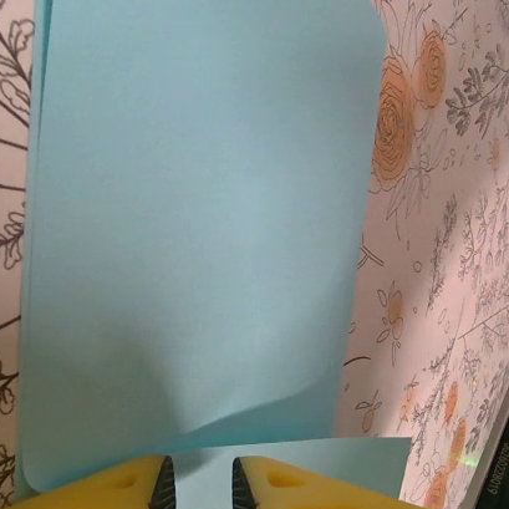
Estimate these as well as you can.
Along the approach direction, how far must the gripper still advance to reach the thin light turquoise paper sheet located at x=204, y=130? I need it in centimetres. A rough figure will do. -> 3 cm.
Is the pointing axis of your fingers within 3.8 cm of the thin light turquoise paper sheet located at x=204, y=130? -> No.
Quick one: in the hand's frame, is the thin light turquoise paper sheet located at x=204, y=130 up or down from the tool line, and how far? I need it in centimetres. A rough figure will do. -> Up: 6 cm.
